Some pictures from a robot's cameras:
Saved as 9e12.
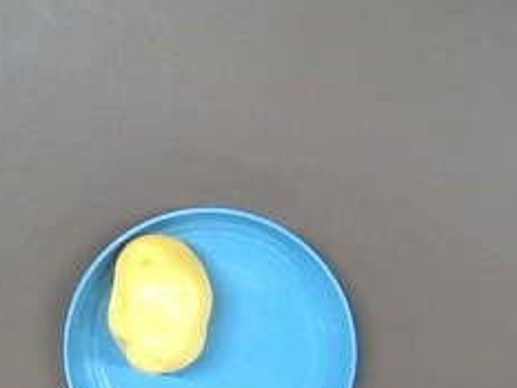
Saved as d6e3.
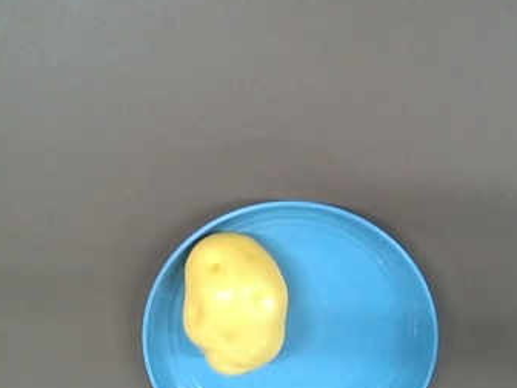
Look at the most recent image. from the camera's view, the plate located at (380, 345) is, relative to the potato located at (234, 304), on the right.
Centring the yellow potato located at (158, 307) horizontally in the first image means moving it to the right.
